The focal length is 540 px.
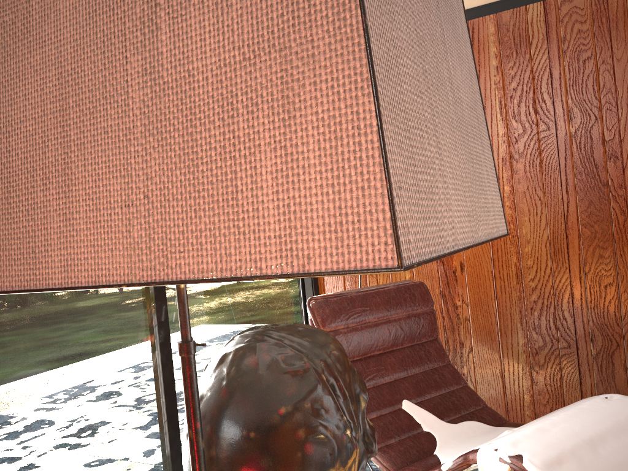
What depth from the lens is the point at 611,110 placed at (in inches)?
84.2

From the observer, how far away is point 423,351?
82.9 inches

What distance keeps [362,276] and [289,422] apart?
7.63ft

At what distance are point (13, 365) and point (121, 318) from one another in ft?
1.17

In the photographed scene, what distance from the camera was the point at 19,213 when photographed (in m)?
0.35

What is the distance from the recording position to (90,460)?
151 cm

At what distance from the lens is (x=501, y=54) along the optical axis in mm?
2316

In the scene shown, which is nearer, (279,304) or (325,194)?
(325,194)

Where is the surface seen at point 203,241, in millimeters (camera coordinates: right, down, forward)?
(-57, 3, 282)

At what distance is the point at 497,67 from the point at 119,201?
2312 mm

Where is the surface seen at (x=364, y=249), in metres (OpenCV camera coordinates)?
(0.02, 0.01, 0.24)

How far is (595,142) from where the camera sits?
7.12 feet

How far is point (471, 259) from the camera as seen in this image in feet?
7.93

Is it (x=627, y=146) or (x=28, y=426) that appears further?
(x=627, y=146)

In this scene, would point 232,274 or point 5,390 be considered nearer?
point 232,274

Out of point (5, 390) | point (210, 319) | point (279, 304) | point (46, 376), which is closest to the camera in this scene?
point (5, 390)

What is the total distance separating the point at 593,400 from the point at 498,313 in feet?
2.66

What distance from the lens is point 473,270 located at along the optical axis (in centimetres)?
241

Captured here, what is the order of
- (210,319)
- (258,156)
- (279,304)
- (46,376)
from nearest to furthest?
(258,156), (46,376), (210,319), (279,304)

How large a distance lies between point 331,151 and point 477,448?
4.60 feet

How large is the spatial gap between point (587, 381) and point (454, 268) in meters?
0.70

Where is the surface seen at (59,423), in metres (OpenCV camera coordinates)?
(-0.67, 0.50, 1.44)

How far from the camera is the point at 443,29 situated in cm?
40
